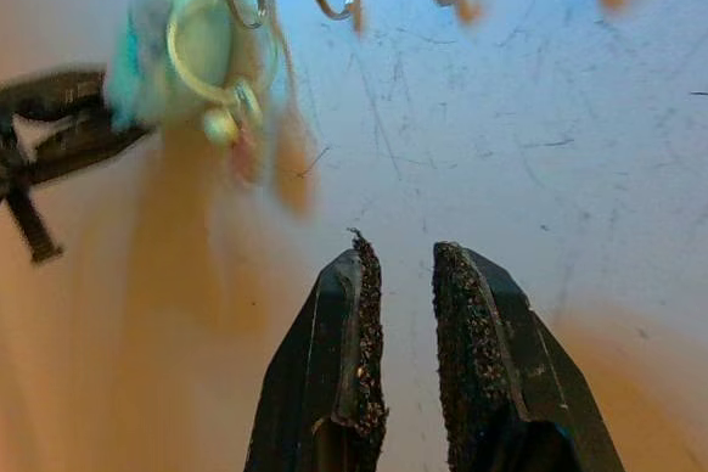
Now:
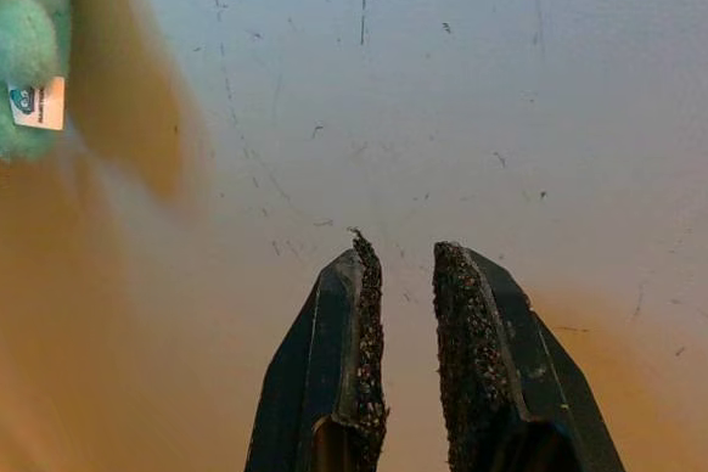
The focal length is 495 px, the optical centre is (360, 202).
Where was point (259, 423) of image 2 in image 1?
on the gripper
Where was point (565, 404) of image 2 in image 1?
on the gripper
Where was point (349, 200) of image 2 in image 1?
out of view
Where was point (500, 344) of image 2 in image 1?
on the gripper
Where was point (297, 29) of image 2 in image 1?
hidden
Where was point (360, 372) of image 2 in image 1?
on the gripper
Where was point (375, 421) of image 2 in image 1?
on the gripper
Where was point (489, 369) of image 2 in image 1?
on the gripper
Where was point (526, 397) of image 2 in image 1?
on the gripper
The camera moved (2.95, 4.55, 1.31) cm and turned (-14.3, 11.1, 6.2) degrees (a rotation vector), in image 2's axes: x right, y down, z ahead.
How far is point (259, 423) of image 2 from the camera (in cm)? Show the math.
Match in image 1: it moves with the camera, so can't triangulate
Depth ≈ 7.0 cm
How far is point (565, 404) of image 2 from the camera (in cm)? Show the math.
Match in image 1: it moves with the camera, so can't triangulate
Depth ≈ 6.8 cm
